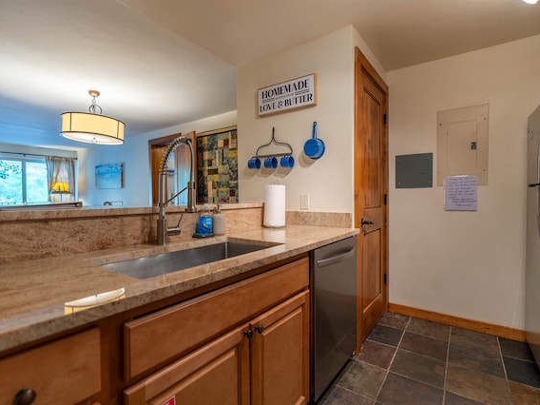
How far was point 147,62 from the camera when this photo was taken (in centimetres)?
234

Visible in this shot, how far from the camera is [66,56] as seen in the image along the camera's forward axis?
224cm

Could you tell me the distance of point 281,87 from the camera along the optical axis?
208 centimetres

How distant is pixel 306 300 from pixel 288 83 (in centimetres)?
156

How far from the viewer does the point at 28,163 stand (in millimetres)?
5738

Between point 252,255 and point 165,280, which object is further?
point 252,255

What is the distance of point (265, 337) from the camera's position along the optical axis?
105 cm

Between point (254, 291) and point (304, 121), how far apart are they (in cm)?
140

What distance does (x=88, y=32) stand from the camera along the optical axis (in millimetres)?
1917

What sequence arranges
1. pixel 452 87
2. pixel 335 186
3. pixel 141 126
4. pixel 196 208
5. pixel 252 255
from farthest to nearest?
pixel 141 126 → pixel 452 87 → pixel 335 186 → pixel 196 208 → pixel 252 255

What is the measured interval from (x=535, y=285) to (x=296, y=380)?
1.68 meters

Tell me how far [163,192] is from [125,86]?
84.3 inches

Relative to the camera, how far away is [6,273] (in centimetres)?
84

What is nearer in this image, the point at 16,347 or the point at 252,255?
the point at 16,347

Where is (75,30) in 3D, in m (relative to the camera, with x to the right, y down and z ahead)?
(-1.34, -1.19, 1.90)

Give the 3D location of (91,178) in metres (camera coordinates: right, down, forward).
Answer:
(-3.97, -0.54, 6.12)

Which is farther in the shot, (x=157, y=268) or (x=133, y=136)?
(x=133, y=136)

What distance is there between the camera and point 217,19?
176 cm

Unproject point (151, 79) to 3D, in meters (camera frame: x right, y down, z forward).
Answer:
(-1.15, -1.20, 2.67)

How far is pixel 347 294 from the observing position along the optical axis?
1.67 m

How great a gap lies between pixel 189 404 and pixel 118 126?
2497 millimetres

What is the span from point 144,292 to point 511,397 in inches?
77.3

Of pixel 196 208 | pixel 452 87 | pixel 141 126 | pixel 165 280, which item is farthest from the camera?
pixel 141 126
